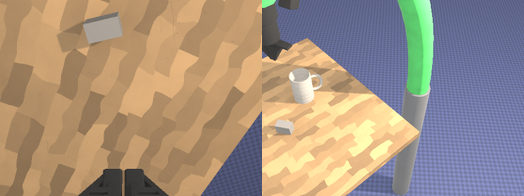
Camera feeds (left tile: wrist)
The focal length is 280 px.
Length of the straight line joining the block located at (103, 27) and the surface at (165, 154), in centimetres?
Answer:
25.1 centimetres
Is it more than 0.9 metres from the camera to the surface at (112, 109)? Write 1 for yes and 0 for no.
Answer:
0
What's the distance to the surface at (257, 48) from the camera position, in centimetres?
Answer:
40.5 centimetres
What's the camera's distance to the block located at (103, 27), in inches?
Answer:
14.1 inches
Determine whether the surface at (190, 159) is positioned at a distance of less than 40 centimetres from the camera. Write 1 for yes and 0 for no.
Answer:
0
